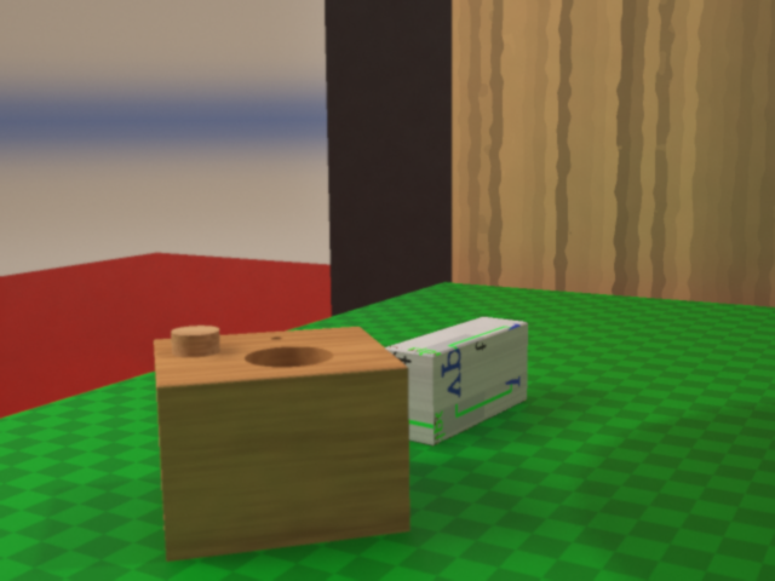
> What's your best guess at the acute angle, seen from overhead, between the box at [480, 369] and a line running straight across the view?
About 54°
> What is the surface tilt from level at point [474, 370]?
About 90°
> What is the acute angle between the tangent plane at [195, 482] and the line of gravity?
About 0°
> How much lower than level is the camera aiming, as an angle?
About 9°
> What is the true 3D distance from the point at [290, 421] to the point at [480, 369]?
About 0.139 m
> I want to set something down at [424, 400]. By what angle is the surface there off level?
About 90°
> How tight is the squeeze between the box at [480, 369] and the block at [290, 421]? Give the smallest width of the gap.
About 0.031 m
